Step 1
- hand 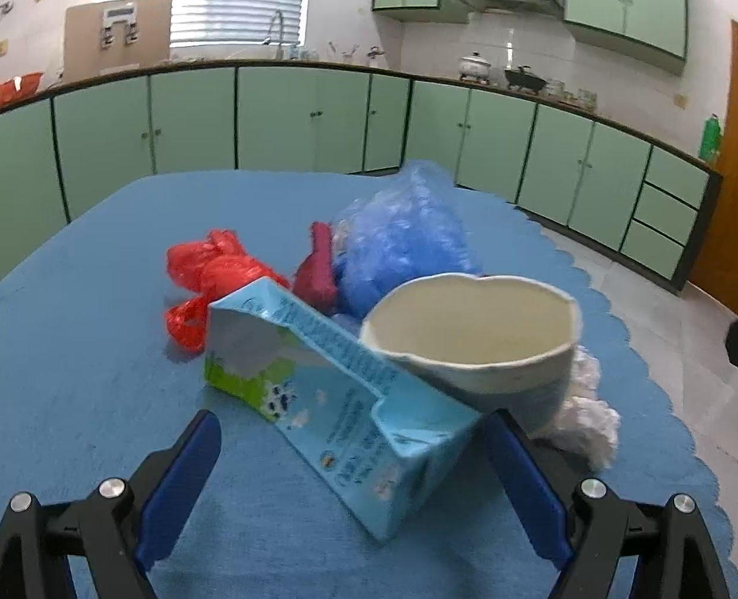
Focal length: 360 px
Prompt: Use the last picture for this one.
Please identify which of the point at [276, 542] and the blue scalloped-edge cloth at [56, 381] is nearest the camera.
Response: The point at [276, 542], I think.

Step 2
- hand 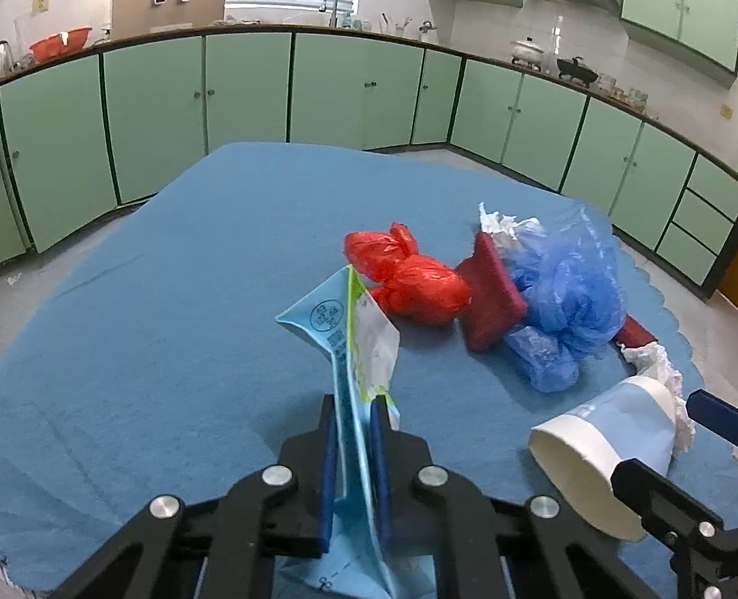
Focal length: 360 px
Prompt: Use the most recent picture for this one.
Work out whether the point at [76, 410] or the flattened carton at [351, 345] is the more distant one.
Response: My answer is the point at [76, 410].

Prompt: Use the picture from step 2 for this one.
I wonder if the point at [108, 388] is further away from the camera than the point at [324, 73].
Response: No

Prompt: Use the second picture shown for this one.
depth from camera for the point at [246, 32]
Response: The camera is 120.0 cm from the point at [246, 32].

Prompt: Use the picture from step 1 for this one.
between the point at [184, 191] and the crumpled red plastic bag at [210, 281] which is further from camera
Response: The point at [184, 191] is the farther one.

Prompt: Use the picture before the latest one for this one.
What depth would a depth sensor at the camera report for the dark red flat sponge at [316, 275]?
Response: Approximately 19.1 cm.

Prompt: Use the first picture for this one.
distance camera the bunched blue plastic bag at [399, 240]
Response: About 17.0 cm from the camera.

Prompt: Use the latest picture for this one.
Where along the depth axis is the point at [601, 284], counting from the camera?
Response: Somewhere near 18.7 cm.

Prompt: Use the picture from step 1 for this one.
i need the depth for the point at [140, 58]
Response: The point at [140, 58] sits about 117.1 cm away.

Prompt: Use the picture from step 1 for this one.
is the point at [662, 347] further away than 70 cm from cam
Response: Yes

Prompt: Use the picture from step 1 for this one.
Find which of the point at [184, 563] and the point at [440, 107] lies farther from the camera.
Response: My answer is the point at [440, 107].

